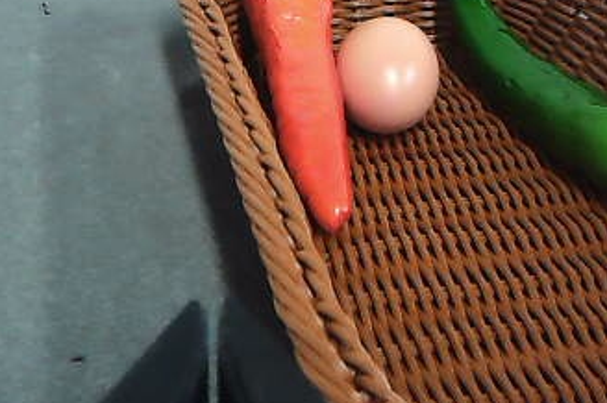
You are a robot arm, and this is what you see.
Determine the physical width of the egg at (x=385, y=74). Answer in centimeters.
roughly 4.2cm

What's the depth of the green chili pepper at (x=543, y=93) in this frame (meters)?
roughly 0.342m

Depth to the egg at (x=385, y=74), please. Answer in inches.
roughly 13.2in

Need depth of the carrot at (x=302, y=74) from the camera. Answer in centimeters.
roughly 33.0cm

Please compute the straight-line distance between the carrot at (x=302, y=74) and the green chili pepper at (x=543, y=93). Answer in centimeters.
roughly 9.9cm

